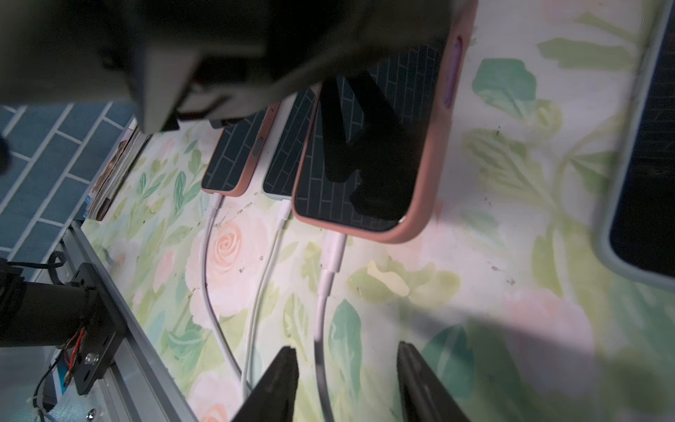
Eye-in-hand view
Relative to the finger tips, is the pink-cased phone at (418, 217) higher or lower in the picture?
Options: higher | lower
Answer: higher
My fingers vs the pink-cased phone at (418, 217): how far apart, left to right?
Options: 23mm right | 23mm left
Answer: 23mm right
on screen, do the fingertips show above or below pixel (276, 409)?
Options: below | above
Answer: above
